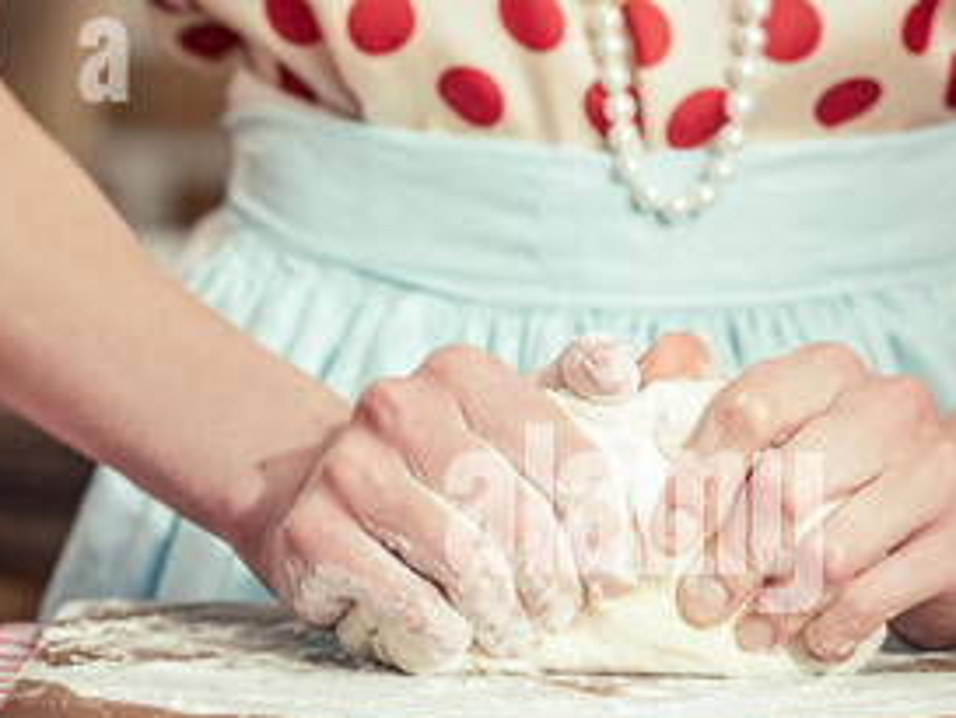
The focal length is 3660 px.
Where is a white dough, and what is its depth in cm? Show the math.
Pixel: (649, 604)
Edges: (572, 667), (719, 387)
Span in the image = √((719 − 572)² + (667 − 387)²) = 316 px
True span ≈ 10.7 cm
Distance = focal length × true span / span in the image = 3660 × 10.7 / 316 = 123.9 cm
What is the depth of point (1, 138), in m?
1.375
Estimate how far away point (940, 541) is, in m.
1.248
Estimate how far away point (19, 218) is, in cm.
136.4
